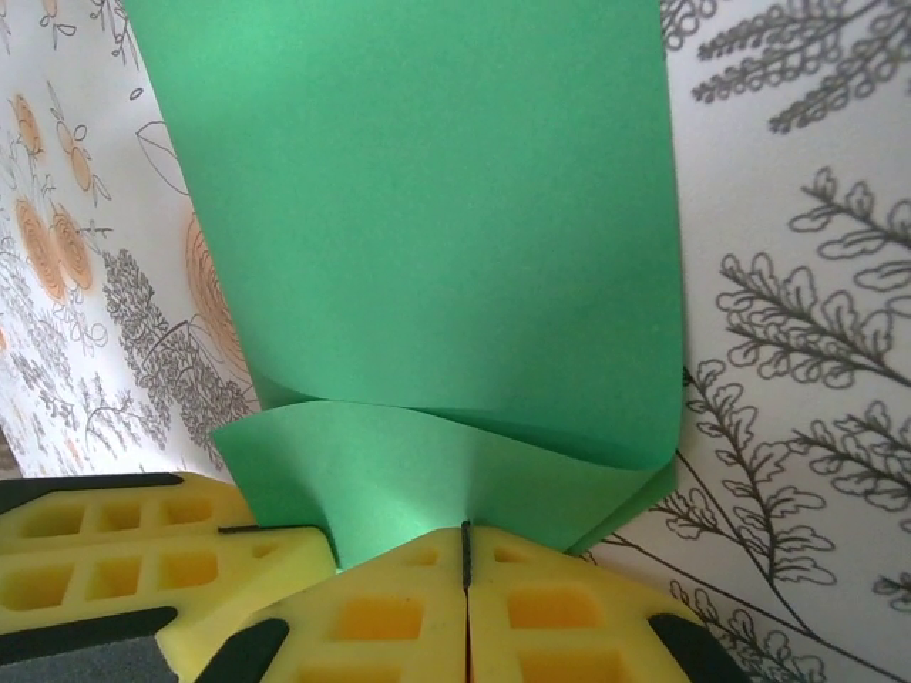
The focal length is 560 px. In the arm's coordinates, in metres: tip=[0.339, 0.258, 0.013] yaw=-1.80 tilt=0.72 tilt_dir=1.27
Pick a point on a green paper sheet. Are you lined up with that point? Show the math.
Green paper sheet: pixel (432, 181)
Where the gripper would land if it went straight down: (474, 545)
Offset right in the picture ≈ -0.006 m
Offset up in the picture ≈ 0.060 m
Picture right, in the arm's axes = (cos(yaw), sin(yaw)) = (cos(-1.80), sin(-1.80)) = (-0.227, -0.974)
Picture up, in the arm's axes = (-sin(yaw), cos(yaw)) = (0.974, -0.227)
Move = offset right × picture right + offset up × picture up = -0.006 × (-0.227, -0.974) + 0.060 × (0.974, -0.227) = (0.060, -0.008) m
Target = tip + move = (0.339, 0.258) + (0.060, -0.008) = (0.399, 0.250) m
Length of the move = √(0.060² + (-0.008)²) = 0.061 m
Lined up (within 0.02 m)? 0.061 ≥ 0.02, so no
